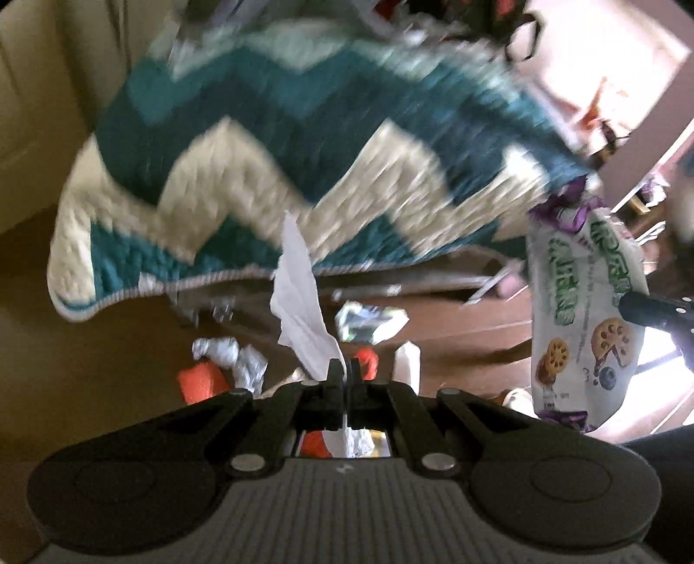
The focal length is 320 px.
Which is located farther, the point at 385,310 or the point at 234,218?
the point at 385,310

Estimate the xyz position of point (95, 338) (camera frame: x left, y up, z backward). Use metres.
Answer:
(0.505, -0.100, -0.512)

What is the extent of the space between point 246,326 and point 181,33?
0.519m

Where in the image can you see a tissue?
[299,300]

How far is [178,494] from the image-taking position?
45mm

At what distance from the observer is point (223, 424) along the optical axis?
7.2 cm

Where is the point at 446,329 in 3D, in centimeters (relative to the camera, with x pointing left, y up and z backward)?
(-20.6, -8.1, -63.0)

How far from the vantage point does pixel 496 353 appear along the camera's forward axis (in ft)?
2.037

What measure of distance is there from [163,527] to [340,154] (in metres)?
0.266

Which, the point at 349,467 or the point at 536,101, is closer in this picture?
the point at 349,467

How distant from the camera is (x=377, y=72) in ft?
1.084

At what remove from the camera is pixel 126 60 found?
418 mm

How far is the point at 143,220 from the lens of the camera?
26.2 centimetres

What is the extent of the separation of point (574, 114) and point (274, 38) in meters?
0.808

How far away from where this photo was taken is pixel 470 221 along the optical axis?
0.348 meters

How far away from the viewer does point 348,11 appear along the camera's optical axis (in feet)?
1.057

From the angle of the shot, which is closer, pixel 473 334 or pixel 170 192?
pixel 170 192

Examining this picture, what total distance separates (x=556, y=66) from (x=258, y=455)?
1.026 m
